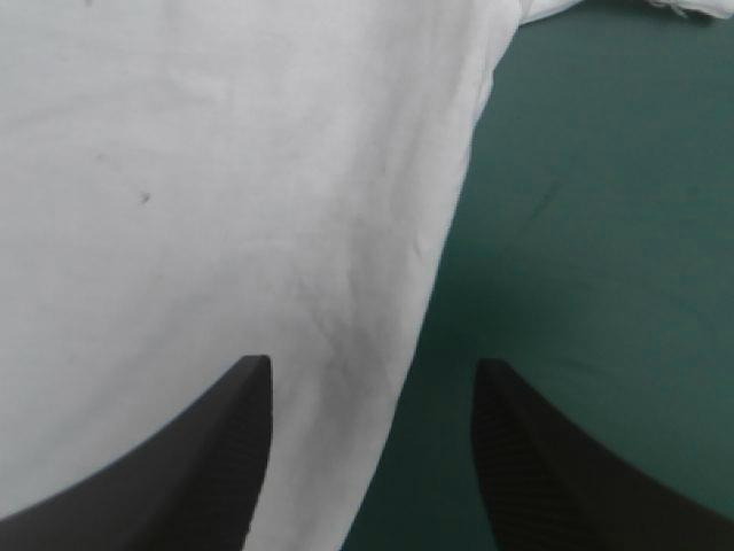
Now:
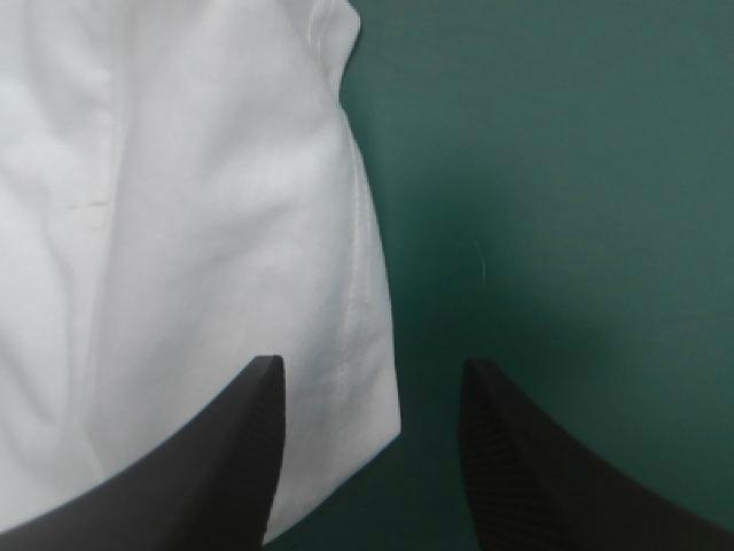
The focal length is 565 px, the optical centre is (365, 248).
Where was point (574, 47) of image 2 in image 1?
out of view
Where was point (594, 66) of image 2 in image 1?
out of view
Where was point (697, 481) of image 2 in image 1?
out of view
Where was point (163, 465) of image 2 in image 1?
on the gripper
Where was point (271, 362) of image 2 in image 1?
on the gripper
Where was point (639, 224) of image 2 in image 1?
out of view
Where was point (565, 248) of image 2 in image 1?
out of view
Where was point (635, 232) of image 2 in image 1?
out of view
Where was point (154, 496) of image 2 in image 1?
on the gripper
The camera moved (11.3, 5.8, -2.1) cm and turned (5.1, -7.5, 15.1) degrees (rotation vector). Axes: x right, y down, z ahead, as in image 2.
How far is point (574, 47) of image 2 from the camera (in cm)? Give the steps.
Match in image 1: out of view, so can't triangulate
Depth ≈ 16.0 cm
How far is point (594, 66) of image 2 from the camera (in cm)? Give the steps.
Match in image 1: out of view, so can't triangulate
Depth ≈ 15.9 cm
